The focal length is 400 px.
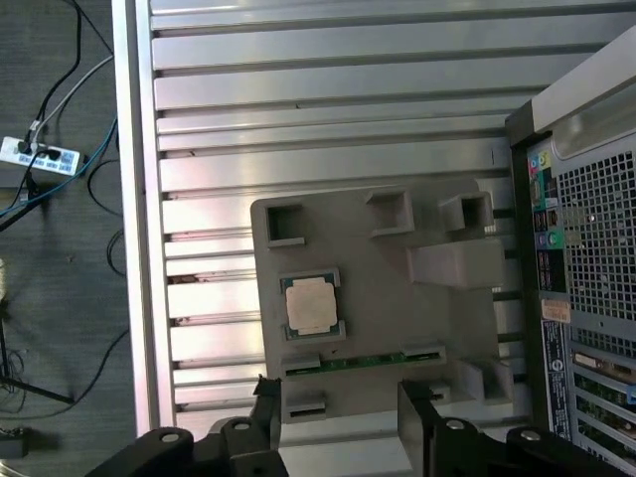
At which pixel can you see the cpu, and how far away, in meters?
(312, 305), 0.350 meters

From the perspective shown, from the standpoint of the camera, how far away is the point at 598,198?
0.283m

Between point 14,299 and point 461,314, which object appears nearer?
point 461,314

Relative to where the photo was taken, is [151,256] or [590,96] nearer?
[590,96]

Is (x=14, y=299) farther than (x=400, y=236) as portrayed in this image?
Yes

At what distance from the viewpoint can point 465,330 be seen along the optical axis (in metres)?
0.368

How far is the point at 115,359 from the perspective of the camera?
46.37 inches

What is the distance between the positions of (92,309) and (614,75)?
1.309 meters

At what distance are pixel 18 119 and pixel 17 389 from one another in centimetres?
82.2

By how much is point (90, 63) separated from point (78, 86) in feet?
0.278

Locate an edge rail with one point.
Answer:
(130, 200)

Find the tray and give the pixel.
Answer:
(397, 297)

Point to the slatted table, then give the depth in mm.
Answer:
(329, 119), 380 mm

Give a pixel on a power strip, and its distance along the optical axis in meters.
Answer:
(41, 161), 1.170 meters

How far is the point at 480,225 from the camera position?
346 mm

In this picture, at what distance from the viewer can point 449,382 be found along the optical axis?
364 mm

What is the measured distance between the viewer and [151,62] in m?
0.378

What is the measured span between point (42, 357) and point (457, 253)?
4.446ft

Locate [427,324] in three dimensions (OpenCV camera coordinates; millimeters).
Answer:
(104, 75, 367)

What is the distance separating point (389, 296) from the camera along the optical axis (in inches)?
14.45

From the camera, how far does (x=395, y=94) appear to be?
382mm

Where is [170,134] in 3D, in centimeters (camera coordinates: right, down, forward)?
(-14.0, -10.5, 37.7)
